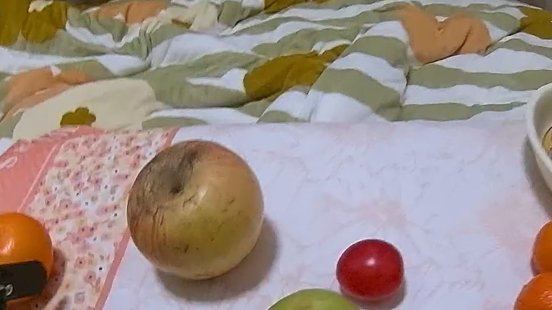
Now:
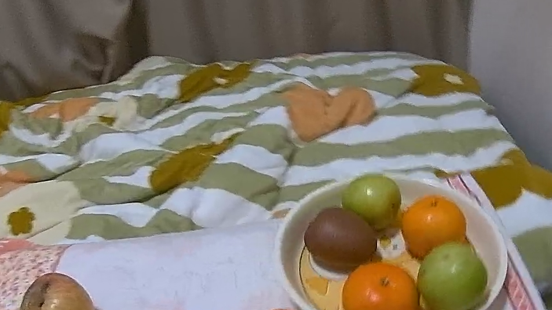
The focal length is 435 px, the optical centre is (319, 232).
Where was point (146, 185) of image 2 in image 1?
[240, 89]
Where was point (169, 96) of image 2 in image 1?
[254, 5]
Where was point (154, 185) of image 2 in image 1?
[250, 89]
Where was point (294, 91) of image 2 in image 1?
[404, 10]
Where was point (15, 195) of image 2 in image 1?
[71, 94]
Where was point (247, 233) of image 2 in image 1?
[455, 126]
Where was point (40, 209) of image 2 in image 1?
[104, 110]
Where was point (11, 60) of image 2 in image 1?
out of view
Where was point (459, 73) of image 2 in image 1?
out of view
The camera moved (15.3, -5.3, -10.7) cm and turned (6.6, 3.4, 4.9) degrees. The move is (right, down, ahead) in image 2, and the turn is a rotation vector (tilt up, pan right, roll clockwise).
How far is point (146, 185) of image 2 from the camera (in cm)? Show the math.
Match in image 1: (240, 89)
Lens distortion: too large to triangulate
Depth ≈ 81.1 cm
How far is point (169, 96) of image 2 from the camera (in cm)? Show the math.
Match in image 1: (254, 5)
Lens distortion: too large to triangulate
Depth ≈ 111.1 cm
